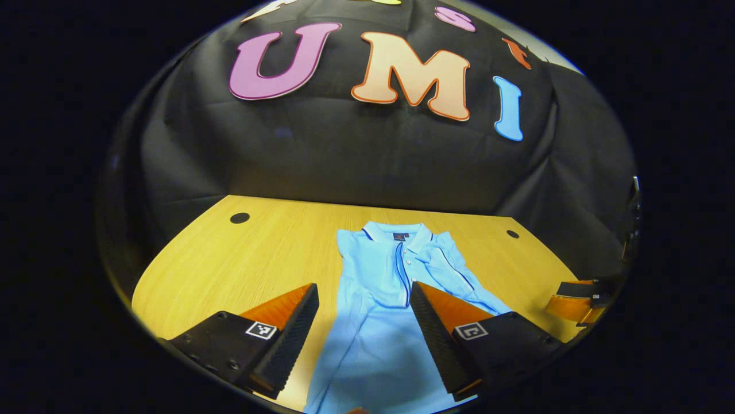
> I want to know how far pixel column 367, row 229 is from the camera. Tell me briefly.
It's roughly 392 millimetres from the lens.
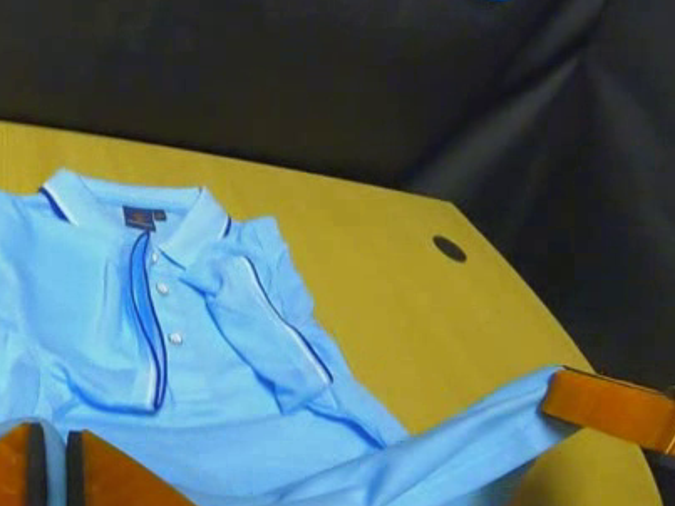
> I want to know how far pixel column 220, row 453 is from the camera. Tell me briefly.
It's roughly 268 millimetres from the lens.
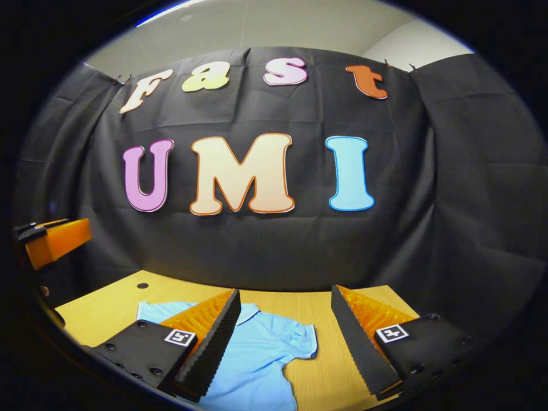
> I want to know how far pixel column 260, row 141 is from the camera. Tell me briefly.
It's roughly 602 millimetres from the lens.
